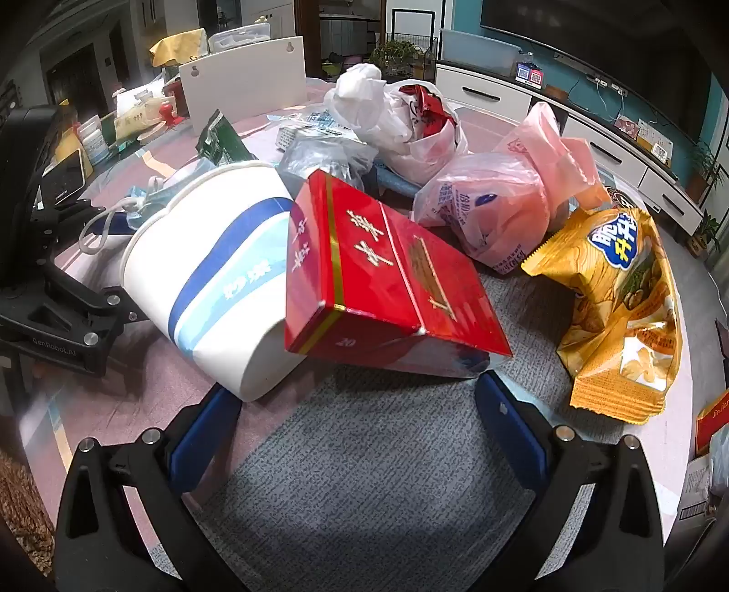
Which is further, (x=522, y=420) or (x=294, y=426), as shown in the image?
(x=294, y=426)

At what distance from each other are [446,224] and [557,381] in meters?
0.10

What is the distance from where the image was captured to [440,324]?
0.08m

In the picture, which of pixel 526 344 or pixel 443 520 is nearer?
pixel 443 520

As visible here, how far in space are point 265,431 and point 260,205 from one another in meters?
0.09

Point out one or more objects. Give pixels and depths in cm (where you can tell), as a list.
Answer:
- white bag (410, 123): 13.6 cm
- yellow chip bag (624, 301)
- cup (219, 273): 7.9 cm
- pink bag (510, 201): 10.8 cm
- red cigarette box (378, 273): 7.0 cm

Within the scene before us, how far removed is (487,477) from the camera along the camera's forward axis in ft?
0.29

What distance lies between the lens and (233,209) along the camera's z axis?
0.09 metres

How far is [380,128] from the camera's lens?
5.32 inches

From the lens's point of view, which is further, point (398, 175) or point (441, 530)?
point (398, 175)

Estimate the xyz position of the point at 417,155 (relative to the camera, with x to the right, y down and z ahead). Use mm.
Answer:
(32, -80, 145)

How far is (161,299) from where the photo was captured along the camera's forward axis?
0.08 meters

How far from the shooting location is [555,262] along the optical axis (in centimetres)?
9.4

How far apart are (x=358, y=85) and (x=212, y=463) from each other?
6.34 inches

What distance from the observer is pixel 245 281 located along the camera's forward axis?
7.7 cm

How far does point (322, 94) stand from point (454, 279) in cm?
46.7

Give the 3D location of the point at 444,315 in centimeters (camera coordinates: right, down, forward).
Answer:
(2.5, 0.6, 8.0)

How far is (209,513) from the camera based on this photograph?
3.00 inches
